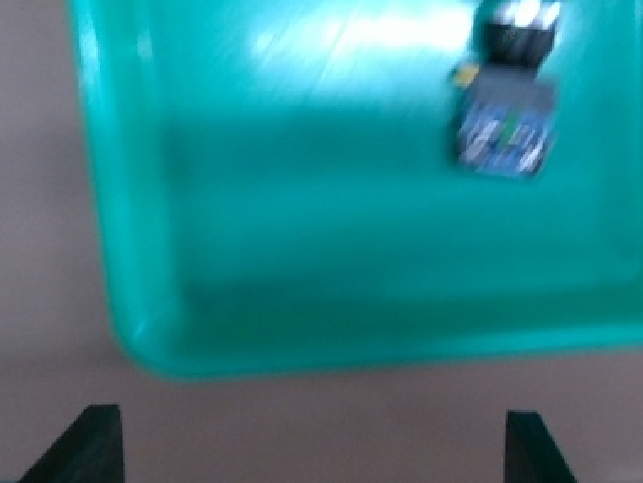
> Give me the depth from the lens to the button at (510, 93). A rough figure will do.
25 cm
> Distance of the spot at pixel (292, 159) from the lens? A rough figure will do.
28 cm
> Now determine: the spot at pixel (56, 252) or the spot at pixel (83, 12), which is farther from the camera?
The spot at pixel (56, 252)
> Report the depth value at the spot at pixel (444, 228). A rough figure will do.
29 cm
